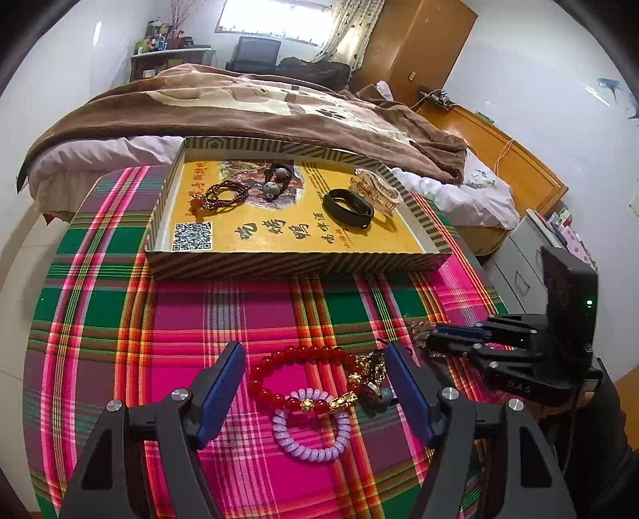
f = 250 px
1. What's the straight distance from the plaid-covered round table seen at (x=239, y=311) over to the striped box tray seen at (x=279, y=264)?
~4.9 cm.
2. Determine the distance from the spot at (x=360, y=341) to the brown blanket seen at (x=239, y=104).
~84.5 cm.
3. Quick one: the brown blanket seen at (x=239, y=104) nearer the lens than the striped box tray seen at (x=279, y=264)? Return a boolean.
False
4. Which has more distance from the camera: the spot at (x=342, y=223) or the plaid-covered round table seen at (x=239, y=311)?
The spot at (x=342, y=223).
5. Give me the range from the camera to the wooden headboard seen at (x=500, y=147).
~106.7 cm.
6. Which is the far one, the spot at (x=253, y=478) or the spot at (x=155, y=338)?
The spot at (x=155, y=338).
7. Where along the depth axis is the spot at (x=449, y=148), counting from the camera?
~100.5 cm.
